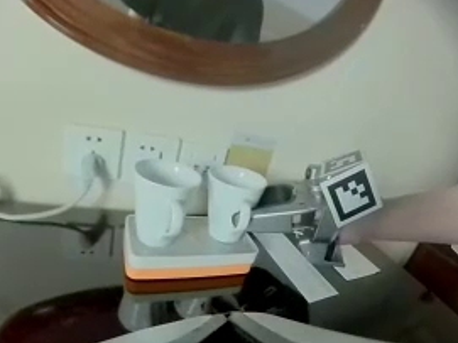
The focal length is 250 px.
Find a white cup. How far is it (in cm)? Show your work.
Position in the image: (235, 190)
Endpoints: (208, 204), (256, 204)
Apparent span = 256 - 208 = 48 px
True span ≈ 6.3 cm
Depth = focal length × true span / apparent span = 250 × 6.3 / 48 = 32.8 cm
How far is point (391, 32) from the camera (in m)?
0.498
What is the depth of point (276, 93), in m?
0.468
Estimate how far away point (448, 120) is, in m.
0.735
